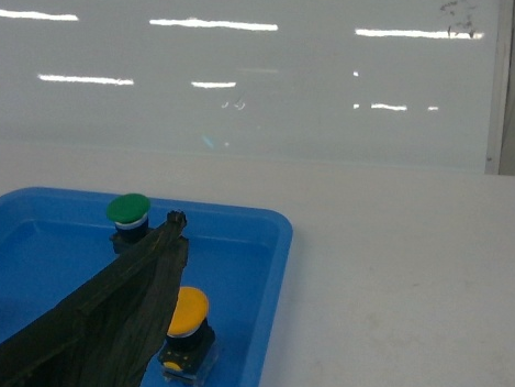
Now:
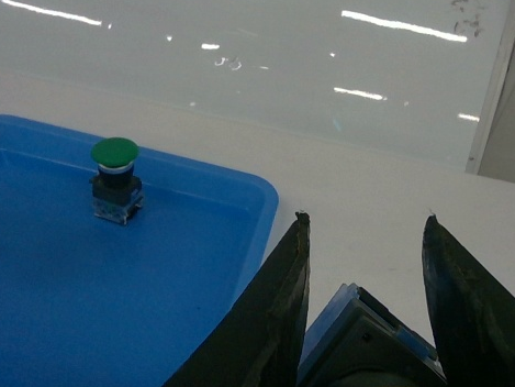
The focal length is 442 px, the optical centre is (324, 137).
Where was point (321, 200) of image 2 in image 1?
[337, 225]
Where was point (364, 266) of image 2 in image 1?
[386, 285]
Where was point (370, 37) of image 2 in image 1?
[366, 56]
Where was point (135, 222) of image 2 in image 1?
hidden
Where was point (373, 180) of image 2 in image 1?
[390, 196]
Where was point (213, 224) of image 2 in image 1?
[233, 264]
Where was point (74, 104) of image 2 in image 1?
[97, 167]
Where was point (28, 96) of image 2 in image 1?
[55, 165]
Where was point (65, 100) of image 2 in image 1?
[89, 164]
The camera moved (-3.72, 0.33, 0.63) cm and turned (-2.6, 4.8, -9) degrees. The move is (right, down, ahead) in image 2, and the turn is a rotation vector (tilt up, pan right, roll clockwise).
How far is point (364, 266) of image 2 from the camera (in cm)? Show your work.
Same point in image 1: (386, 285)
Lens distortion: small
Corrected for the turn = (386, 285) rotated by (2.6, -4.8, 9) degrees = (326, 267)
Shift in x = 326 - 364 = -38 px
Pixels from centre = 326 - 324 = 2 px
Depth = (focal length · move right - pixels from centre · move ahead) / shift = (442 · (-3.72) - 2 · 0.63) / (-38) = (-1644.24 - 1.26) / (-38) = -1645.5 / (-38) = 43.3 cm
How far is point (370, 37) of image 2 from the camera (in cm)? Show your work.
Same point in image 1: (366, 56)
Lens distortion: small
Corrected for the turn = (366, 56) rotated by (2.6, -4.8, 9) degrees = (343, 40)
Shift in x = 343 - 370 = -27 px
Pixels from centre = 343 - 324 = 19 px
Depth = (focal length · move right - pixels from centre · move ahead) / shift = (442 · (-3.72) - 19 · 0.63) / (-27) = (-1644.24 - 11.97) / (-27) = -1656.21 / (-27) = 61.3 cm
